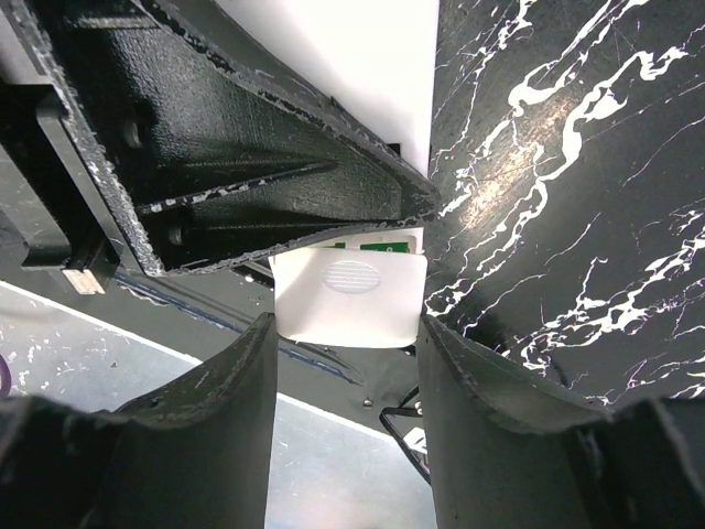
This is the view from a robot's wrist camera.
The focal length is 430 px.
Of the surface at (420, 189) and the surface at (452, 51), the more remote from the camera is the surface at (452, 51).
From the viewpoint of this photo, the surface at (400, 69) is 10.1 cm away.
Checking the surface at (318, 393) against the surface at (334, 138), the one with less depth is the surface at (334, 138).
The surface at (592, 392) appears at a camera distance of 41.9 cm.
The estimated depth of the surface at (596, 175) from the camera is 28.6 cm.
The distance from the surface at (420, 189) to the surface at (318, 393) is 35.4 cm.
